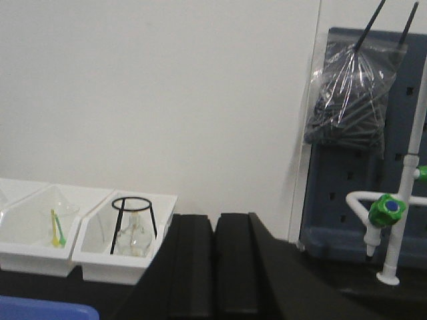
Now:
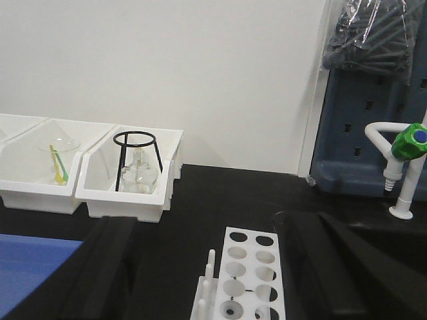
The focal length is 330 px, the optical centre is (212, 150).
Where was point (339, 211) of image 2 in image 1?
[327, 278]
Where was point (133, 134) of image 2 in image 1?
[130, 199]
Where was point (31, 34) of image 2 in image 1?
[43, 107]
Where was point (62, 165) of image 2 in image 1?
[60, 228]
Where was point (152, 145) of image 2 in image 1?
[148, 210]
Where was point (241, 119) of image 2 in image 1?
[233, 186]
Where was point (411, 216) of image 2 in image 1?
[398, 282]
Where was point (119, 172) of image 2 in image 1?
[114, 236]
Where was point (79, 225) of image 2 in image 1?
[72, 289]
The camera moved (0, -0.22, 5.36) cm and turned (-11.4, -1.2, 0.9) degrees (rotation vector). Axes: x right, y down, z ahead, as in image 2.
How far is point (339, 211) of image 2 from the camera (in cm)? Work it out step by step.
Same point in image 1: (327, 278)
Lens distortion: small
Corrected for the turn = (327, 278) rotated by (11.4, 1.2, -0.9) degrees = (330, 206)
Disparity in x = 330 - 339 = -9 px, too small to triangulate
Depth ≈ 68.7 cm
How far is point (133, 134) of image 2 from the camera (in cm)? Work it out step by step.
Same point in image 1: (130, 199)
Lens distortion: small
Corrected for the turn = (130, 199) rotated by (11.4, 1.2, -0.9) degrees = (138, 134)
Disparity in x = 138 - 133 = 5 px, too small to triangulate
Depth ≈ 68.0 cm
